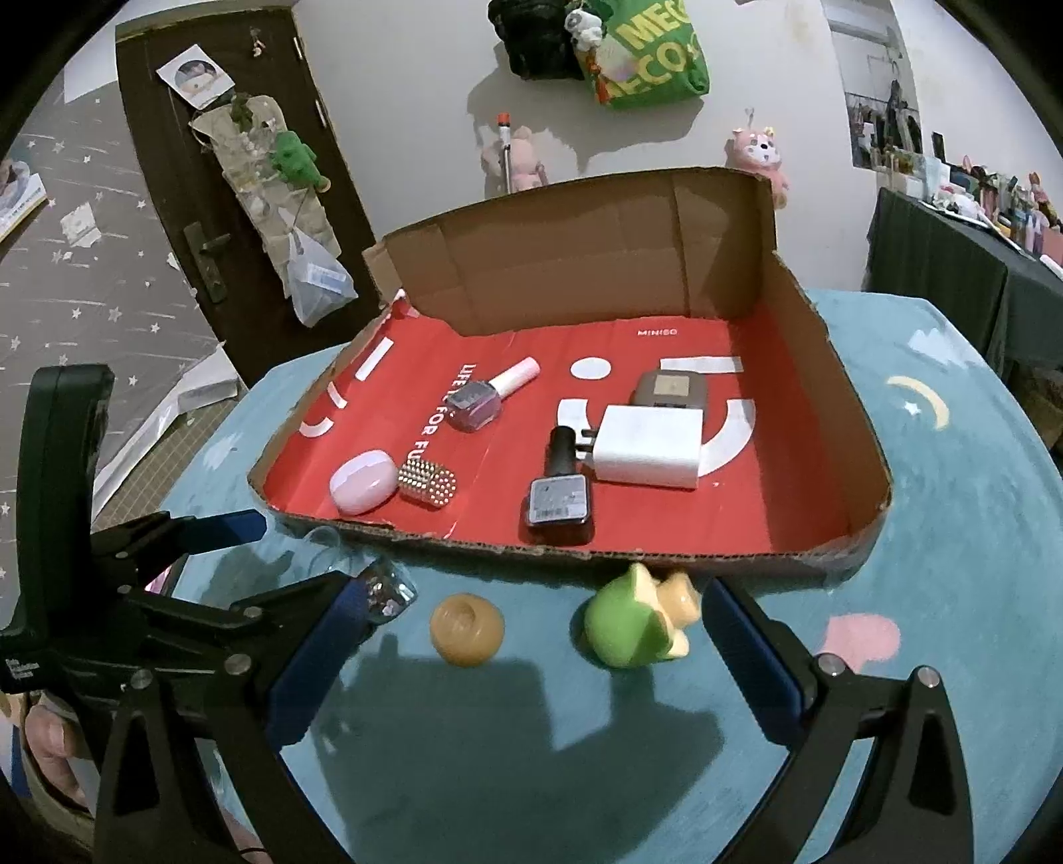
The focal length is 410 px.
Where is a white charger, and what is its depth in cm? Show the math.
Pixel: (644, 445)
Endpoints: (593, 441), (700, 449)
Size in the image = sqrt((700 - 593)^2 + (449 - 441)^2) = 107 px
Actual size ≈ 5.8 cm
Depth = focal length * actual size / size in the image = 410 * 5.8 / 107 = 22.2 cm
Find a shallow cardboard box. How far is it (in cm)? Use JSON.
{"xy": [681, 241], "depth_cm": 28.6}
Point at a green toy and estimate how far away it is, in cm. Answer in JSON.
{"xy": [636, 619], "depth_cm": 14.1}
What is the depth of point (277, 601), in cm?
11.5
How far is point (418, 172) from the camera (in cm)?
114.0
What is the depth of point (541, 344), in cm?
36.4
